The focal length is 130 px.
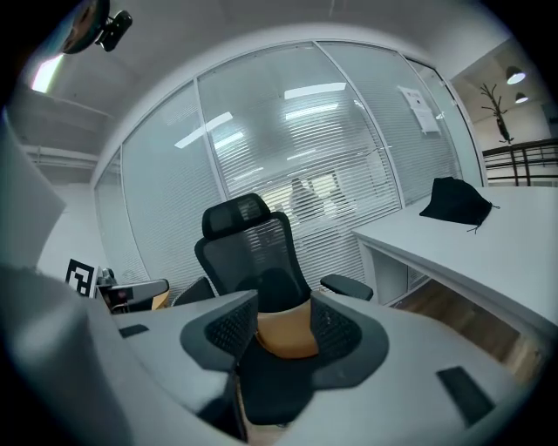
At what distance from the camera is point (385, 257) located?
2.313 ft

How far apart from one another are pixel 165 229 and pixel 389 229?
143.3cm

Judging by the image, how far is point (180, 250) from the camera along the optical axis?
82.8 cm

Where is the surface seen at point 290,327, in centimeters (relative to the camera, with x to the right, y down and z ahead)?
(3.8, 37.1, 39.9)

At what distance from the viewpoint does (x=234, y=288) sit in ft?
2.002

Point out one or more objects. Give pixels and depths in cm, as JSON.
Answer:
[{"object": "bag", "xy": [286, 334], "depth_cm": 39.0}]

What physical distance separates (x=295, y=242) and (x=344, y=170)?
20.52 inches

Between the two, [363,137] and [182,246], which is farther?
[182,246]

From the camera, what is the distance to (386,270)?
2.378 ft

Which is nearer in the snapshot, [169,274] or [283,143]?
[283,143]

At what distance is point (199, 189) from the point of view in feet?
2.525

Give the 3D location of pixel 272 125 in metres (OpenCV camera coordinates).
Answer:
(-0.047, -0.602, 0.694)

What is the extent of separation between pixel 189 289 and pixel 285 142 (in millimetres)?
946

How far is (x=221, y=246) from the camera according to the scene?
652 millimetres

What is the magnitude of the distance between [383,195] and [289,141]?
0.669 metres

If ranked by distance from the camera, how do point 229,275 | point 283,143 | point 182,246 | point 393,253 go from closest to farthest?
point 393,253, point 229,275, point 283,143, point 182,246

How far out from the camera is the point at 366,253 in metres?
0.671

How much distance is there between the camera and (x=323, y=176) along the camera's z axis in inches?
28.10
